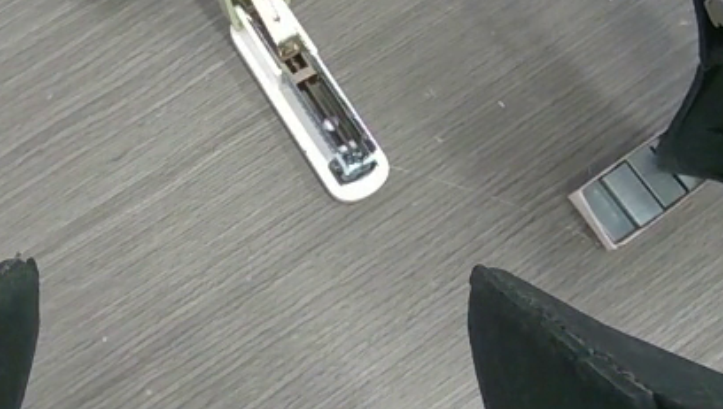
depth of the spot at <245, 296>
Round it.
roughly 33 centimeters
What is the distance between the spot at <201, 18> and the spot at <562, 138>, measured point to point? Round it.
roughly 18 centimeters
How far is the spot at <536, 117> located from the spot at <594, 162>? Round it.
roughly 3 centimeters
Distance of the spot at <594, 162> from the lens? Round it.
roughly 36 centimeters
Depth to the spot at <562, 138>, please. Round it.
roughly 36 centimeters
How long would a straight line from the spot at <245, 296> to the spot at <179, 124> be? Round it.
roughly 9 centimeters
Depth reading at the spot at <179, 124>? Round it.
roughly 35 centimeters
